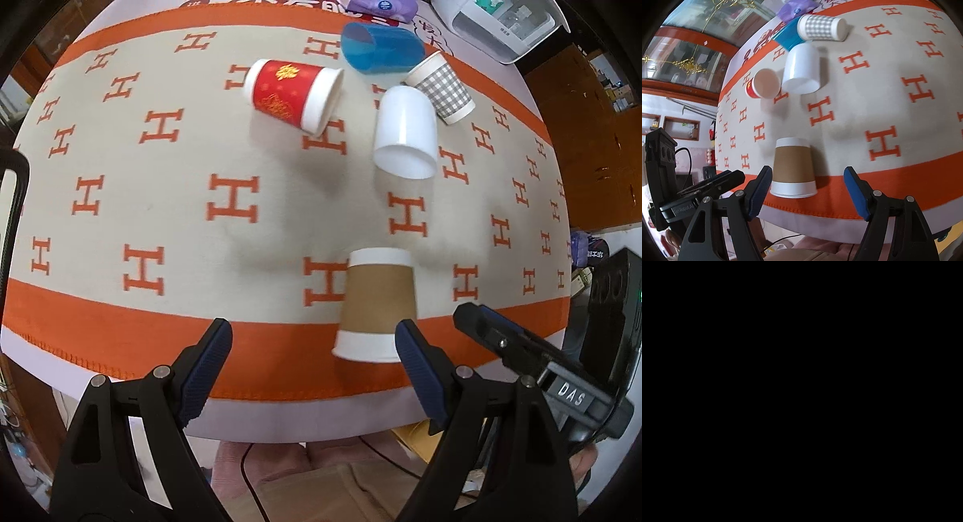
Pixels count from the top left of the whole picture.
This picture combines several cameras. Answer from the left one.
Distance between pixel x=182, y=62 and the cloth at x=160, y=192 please 0.185 metres
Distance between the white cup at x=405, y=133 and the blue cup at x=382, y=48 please 0.141 metres
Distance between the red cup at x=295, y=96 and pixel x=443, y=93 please 0.196 metres
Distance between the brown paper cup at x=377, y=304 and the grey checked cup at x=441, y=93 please 0.268 metres
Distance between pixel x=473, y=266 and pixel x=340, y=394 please 0.221 metres
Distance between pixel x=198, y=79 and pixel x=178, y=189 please 0.143 metres
